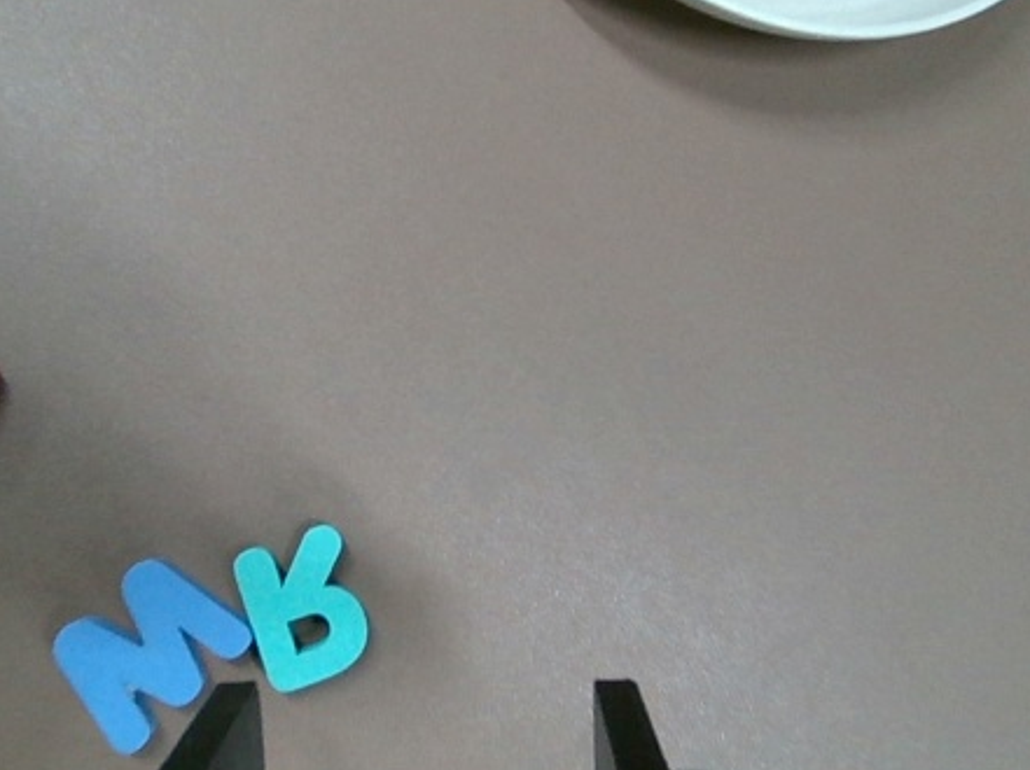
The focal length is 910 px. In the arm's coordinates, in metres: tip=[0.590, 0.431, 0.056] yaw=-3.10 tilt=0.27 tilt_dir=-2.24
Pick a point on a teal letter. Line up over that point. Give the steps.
Teal letter: at (304, 610)
Spot straight below the gripper: (396, 654)
Offset right in the image ≈ -0.022 m
Offset up in the image ≈ 0.013 m
Image right, in the arm's axes = (cos(yaw), sin(yaw)) = (cos(-3.10), sin(-3.10)) = (-0.999, -0.042)
Image up, in the arm's axes = (-sin(yaw), cos(yaw)) = (0.042, -0.999)
Move = offset right × image right + offset up × image up = -0.022 × (-0.999, -0.042) + 0.013 × (0.042, -0.999) = (0.023, -0.012) m
Target = tip + move = (0.590, 0.431) + (0.023, -0.012) = (0.613, 0.419) m
Length of the move = √(0.023² + (-0.012)²) = 0.026 m
Lined up to begin with (within 0.02 m)? 0.026 ≥ 0.02, so no
